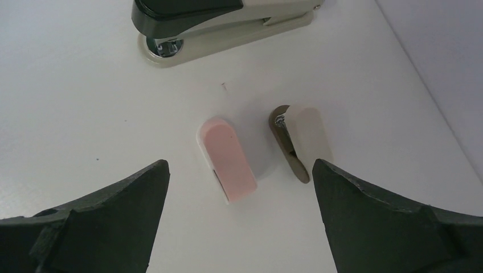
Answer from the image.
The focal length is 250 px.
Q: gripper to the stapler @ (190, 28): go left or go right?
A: left
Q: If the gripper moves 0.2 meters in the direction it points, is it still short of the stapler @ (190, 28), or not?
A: nope
